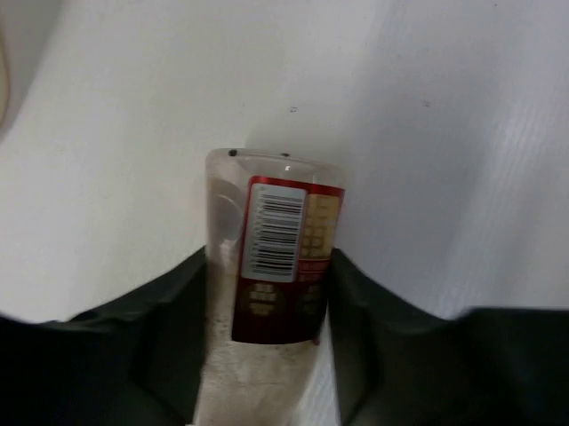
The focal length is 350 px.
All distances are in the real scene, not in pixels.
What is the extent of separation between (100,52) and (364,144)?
0.148 meters

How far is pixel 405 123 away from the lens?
0.534 feet

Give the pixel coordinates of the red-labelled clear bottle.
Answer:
(277,222)

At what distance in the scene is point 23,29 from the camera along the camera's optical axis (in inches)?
7.55

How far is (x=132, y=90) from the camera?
18.2 cm

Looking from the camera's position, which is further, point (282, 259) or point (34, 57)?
point (34, 57)

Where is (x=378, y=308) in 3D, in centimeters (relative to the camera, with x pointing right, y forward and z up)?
(2.2, 8.0, -2.1)

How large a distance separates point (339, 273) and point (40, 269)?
0.169 meters

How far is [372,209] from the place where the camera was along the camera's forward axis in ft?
0.538

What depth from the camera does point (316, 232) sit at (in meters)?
0.116

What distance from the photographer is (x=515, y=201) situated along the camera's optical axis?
15.5 cm

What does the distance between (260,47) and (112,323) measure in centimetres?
15.1

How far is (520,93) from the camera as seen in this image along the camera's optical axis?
0.156 m

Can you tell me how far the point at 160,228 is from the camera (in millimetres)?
178

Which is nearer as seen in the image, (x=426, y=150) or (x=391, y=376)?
(x=391, y=376)

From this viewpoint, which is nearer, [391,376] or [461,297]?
[391,376]

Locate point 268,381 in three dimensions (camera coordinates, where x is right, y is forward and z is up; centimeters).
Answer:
(-0.6, 12.3, -5.9)

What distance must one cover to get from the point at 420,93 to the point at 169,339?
0.148 meters
